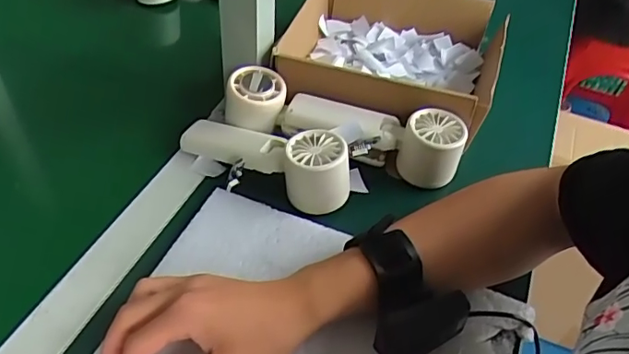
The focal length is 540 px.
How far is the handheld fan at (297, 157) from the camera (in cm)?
48.4
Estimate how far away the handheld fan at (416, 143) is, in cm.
51.0
